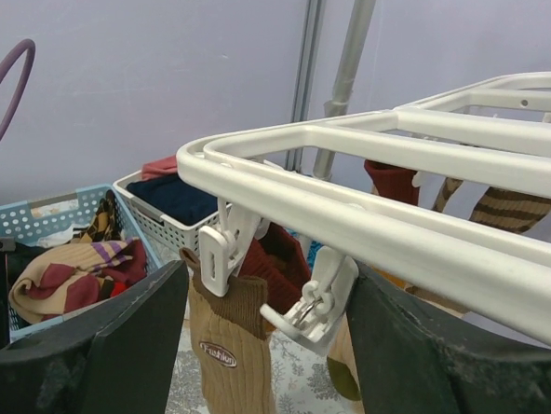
Prompt: please estimate depth for the spot at pixel x=282, y=407
(Unit: centimetres)
Response: 52.2

Prompt: does the spot at pixel x=231, y=8 exceed 38 centimeters in distance from the camera
Response: yes

Prompt: How far off is the spot at pixel x=138, y=104 from whoever took this picture (centimetres)?
Response: 83.0

Prompt: Distance of the spot at pixel x=465, y=242 from the lens (centimetres)?
Response: 10.2

Prompt: Please verify whether the lens is less than 40 centimeters from the spot at pixel x=141, y=7.
Response: no

